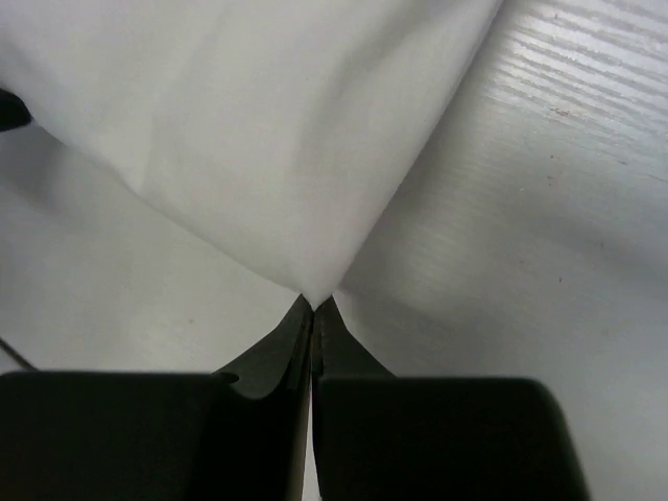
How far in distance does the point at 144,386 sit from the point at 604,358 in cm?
16.4

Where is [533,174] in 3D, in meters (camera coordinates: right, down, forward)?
(0.070, -0.029, 0.143)

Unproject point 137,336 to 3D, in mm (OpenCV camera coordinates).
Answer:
(-127, 51, 262)

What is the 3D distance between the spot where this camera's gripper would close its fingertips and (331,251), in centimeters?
2.5

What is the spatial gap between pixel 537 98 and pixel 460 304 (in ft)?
0.26

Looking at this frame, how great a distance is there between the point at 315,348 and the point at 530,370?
0.358 ft

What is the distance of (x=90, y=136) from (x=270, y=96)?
0.10m

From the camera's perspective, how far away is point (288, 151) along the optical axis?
0.16 metres

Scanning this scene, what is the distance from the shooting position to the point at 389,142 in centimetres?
15.1

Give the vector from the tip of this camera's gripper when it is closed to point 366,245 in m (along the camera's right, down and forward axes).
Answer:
(0.020, -0.021, 0.028)

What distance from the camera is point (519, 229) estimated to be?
0.15 metres

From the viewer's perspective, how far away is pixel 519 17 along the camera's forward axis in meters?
0.13

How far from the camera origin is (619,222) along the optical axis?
0.446 ft

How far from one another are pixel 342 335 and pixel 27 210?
11.29 inches

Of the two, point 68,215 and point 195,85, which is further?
point 68,215

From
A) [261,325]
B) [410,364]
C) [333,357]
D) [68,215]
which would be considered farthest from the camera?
[68,215]

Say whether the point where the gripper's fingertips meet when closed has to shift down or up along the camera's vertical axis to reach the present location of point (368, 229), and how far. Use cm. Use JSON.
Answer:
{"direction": "up", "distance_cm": 2.8}

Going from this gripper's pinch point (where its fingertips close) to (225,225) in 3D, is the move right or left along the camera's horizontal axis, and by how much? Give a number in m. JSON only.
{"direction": "left", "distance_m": 0.041}

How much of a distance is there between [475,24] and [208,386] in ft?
0.47

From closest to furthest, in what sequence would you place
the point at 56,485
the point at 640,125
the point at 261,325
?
1. the point at 56,485
2. the point at 640,125
3. the point at 261,325

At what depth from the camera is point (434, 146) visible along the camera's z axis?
155 millimetres

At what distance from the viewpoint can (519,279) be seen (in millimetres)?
154

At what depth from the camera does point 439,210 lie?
16.0 cm

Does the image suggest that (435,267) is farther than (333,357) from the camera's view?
Yes

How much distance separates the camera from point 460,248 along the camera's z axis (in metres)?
0.16

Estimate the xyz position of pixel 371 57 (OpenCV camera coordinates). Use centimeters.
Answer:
(1.3, -6.9, 14.2)
